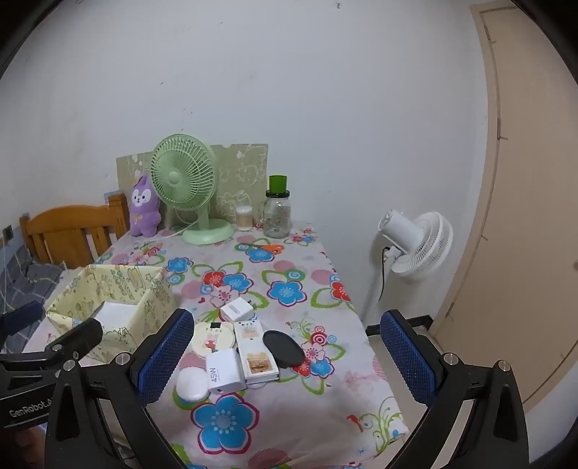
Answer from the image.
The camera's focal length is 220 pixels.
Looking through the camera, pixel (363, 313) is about 108.4 cm away.
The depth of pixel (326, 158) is 72.6 cm.
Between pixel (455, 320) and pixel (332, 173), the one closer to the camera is pixel (332, 173).
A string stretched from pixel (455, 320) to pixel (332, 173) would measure 109.7 cm.
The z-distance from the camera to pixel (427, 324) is 120.0 cm.
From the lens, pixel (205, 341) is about 31.4 cm away.
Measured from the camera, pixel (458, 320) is 95.3 cm away.
